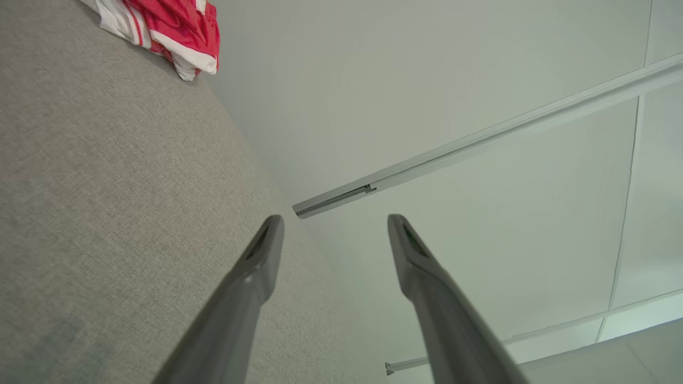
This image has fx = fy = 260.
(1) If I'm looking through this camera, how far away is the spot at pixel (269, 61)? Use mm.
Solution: about 624 mm
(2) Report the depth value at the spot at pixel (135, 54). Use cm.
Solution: about 24.2 cm
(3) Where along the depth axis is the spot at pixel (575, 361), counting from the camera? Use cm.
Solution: about 131.5 cm
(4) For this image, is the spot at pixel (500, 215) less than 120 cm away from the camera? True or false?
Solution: true
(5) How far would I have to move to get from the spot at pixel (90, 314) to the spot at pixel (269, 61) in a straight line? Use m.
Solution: about 0.637 m
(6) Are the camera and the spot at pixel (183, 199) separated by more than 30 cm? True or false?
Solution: false
